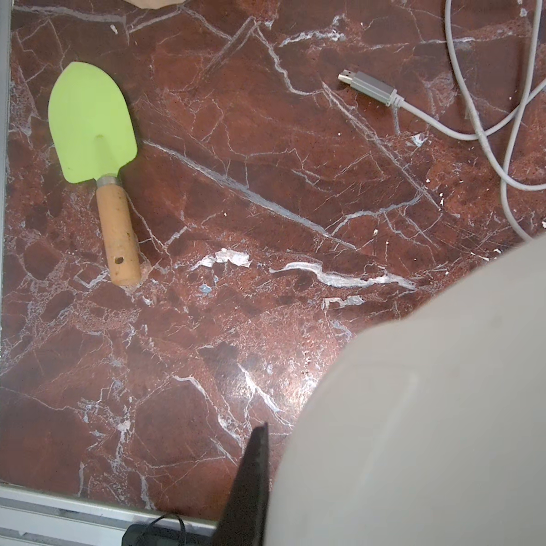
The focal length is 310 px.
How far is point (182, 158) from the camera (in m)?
0.274
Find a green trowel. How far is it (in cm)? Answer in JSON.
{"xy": [89, 118], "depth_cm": 27.0}
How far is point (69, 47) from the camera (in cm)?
27.6
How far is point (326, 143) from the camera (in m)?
0.264
